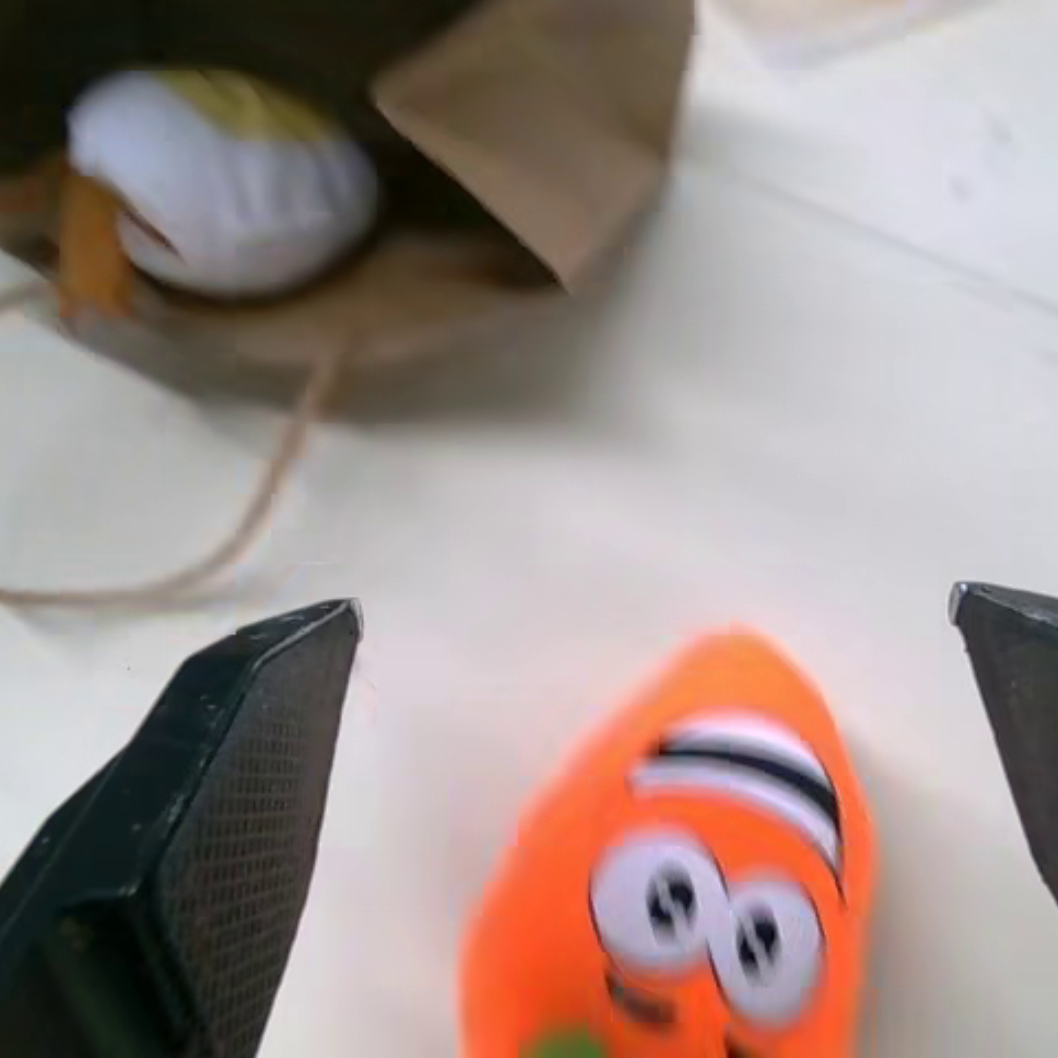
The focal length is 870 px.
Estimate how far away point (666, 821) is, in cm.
13.9
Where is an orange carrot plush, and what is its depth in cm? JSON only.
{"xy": [679, 902], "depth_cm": 13.1}
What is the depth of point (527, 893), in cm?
14.5
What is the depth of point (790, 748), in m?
0.154
